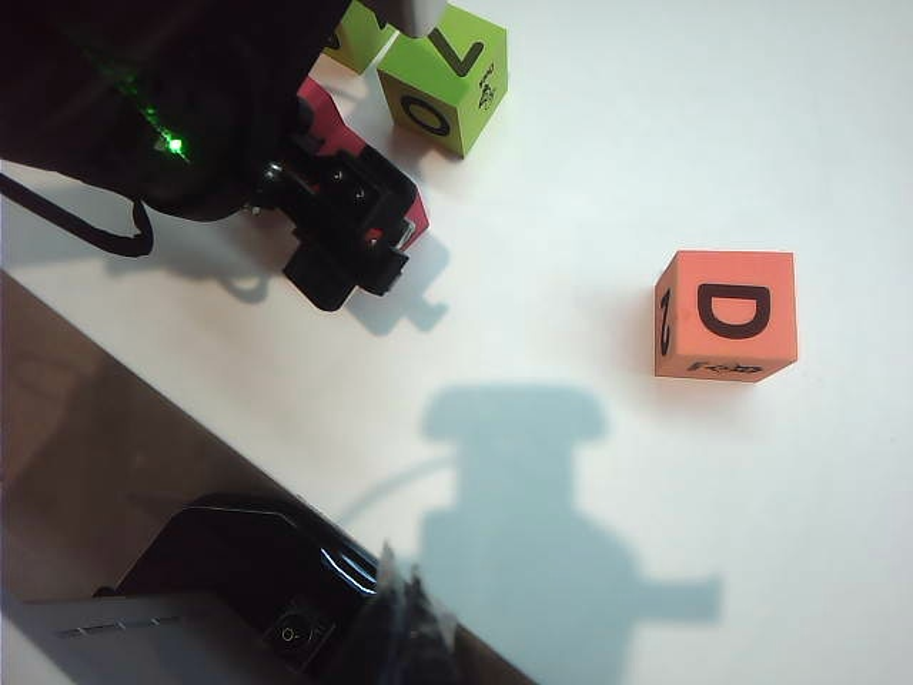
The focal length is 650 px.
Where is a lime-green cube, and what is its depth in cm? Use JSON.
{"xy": [445, 79], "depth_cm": 33.0}
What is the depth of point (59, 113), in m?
0.158
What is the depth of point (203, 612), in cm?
83.5
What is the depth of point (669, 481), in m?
0.323
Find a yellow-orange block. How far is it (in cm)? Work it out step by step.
Location: (723, 303)
Opposite edges: (726, 251), (726, 378)
Size in pixels = 378 - 251 = 127 px
Real size ~ 6.2 cm
Depth = focal length * real size / size in pixels = 650 * 6.2 / 127 = 31.7 cm
